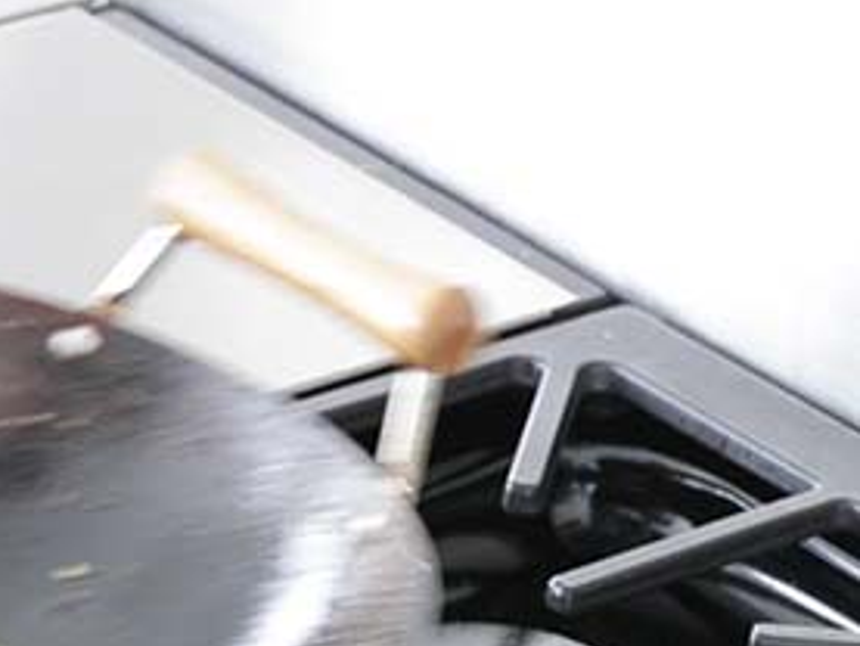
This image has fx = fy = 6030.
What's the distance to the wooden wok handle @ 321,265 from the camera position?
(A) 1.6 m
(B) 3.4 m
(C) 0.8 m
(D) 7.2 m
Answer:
A
